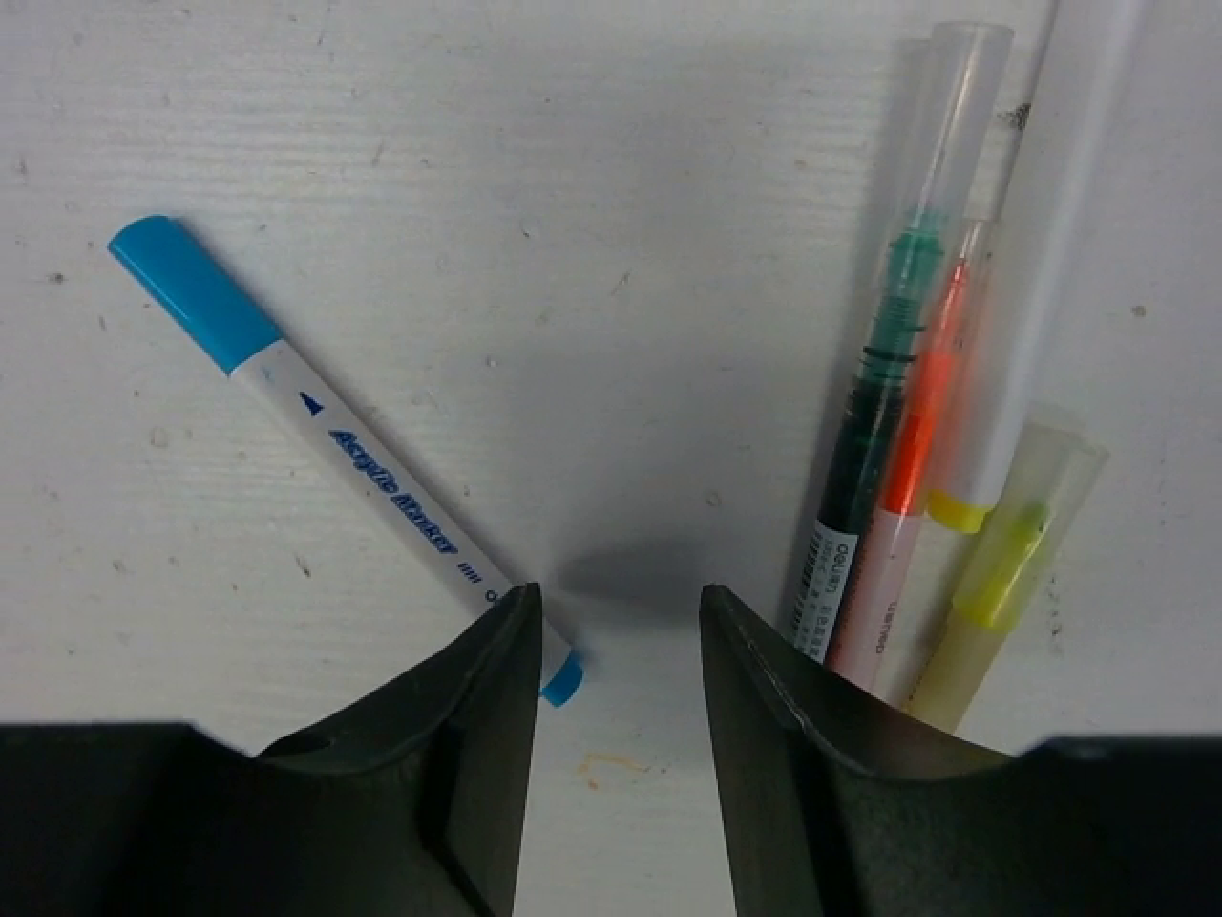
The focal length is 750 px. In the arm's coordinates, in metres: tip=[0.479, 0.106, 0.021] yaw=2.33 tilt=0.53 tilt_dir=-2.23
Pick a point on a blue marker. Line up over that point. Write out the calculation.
Blue marker: pixel (222, 319)
Going straight down, the gripper lands at: (621, 548)
Error right in the picture ≈ -0.072 m
Error up in the picture ≈ 0.048 m
Picture right, in the arm's axes = (cos(yaw), sin(yaw)) = (cos(2.33), sin(2.33)) = (-0.688, 0.725)
Picture up, in the arm's axes = (-sin(yaw), cos(yaw)) = (-0.725, -0.688)
Move = error right × picture right + error up × picture up = -0.072 × (-0.688, 0.725) + 0.048 × (-0.725, -0.688) = (0.015, -0.085) m
New position = tip + move = (0.479, 0.106) + (0.015, -0.085) = (0.494, 0.021) m
Distance to move = √(0.015² + (-0.085)²) = 0.086 m
Lined up already (within 0.02 m)? 0.086 ≥ 0.02, so no
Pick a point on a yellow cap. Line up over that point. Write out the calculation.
Yellow cap: pixel (948, 511)
Going straight down, the gripper lands at: (621, 548)
Error right in the picture ≈ 0.060 m
Error up in the picture ≈ 0.014 m
Picture right, in the arm's axes = (cos(yaw), sin(yaw)) = (cos(2.33), sin(2.33)) = (-0.688, 0.725)
Picture up, in the arm's axes = (-sin(yaw), cos(yaw)) = (-0.725, -0.688)
Move = error right × picture right + error up × picture up = 0.060 × (-0.688, 0.725) + 0.014 × (-0.725, -0.688) = (-0.051, 0.034) m
New position = tip + move = (0.479, 0.106) + (-0.051, 0.034) = (0.428, 0.140) m
Distance to move = √((-0.051)² + 0.034²) = 0.061 m
Lined up already (within 0.02 m)? 0.061 ≥ 0.02, so no
